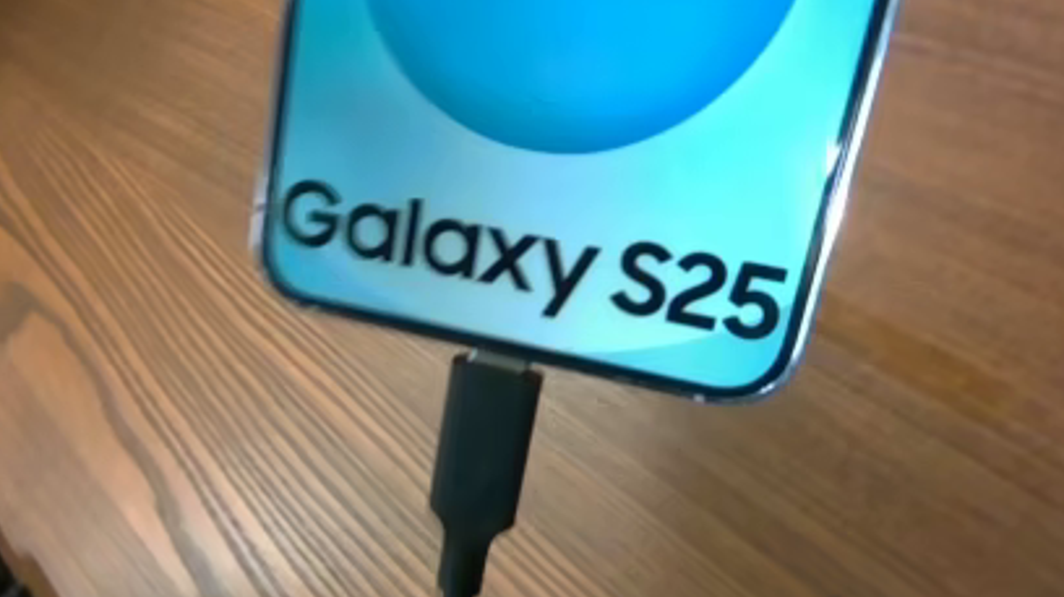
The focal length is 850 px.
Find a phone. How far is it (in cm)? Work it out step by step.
Pixel: (590, 32)
Edges: (283, 58), (859, 138)
Apparent size = sqrt((859 - 283)^2 + (138 - 58)^2) = 582 px
True size ≈ 6.7 cm
Distance from the camera = focal length * true size / apparent size = 850 * 6.7 / 582 = 9.8 cm
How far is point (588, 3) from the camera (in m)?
0.094
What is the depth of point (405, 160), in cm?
10.3
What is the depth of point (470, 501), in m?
0.113
